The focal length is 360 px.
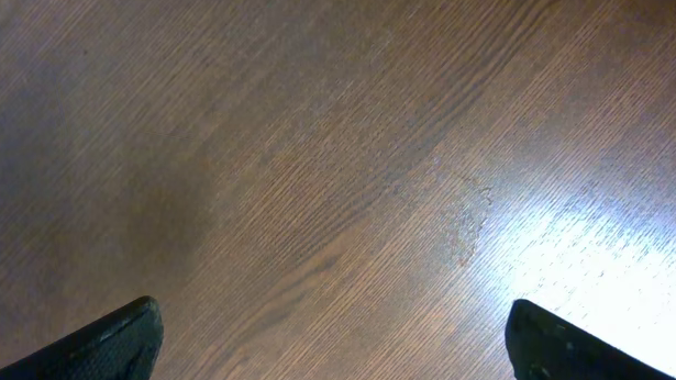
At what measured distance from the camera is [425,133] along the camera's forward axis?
0.271 metres

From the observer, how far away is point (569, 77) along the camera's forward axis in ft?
0.896

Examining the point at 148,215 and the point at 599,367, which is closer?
the point at 599,367

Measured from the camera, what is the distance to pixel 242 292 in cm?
26.4

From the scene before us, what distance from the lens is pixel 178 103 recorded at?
0.273m

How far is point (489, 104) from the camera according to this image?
0.892ft

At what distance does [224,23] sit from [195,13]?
2.6 cm

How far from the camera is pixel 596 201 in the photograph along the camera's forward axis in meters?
0.268

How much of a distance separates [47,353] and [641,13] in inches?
15.50

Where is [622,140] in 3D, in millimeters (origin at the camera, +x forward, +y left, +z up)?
(271, -215, 38)

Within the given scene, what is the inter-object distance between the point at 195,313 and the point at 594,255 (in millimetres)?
299

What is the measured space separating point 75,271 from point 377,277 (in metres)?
0.228

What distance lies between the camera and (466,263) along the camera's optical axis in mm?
265

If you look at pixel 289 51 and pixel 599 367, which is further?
pixel 289 51

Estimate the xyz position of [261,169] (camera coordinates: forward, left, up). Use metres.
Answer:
(0.269, 0.058, 0.015)

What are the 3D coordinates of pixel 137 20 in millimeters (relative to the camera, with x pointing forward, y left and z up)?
(277, 159, 135)

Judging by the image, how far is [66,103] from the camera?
0.896 ft

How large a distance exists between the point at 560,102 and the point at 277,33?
0.734 feet

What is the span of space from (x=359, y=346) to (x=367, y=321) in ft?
0.063

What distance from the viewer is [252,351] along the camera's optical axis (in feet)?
0.857

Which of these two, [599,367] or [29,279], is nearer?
[599,367]
